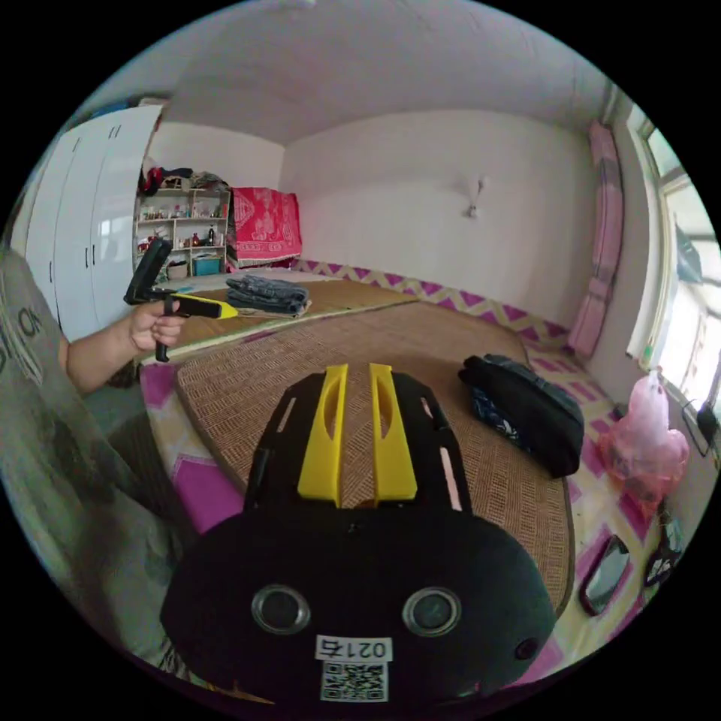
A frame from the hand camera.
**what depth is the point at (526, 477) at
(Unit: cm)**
30.2

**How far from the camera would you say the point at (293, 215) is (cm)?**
257.3

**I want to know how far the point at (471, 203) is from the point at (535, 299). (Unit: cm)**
104.2

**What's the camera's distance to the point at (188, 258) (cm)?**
204.4

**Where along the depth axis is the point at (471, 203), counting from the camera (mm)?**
1474

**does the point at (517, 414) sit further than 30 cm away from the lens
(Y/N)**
Y

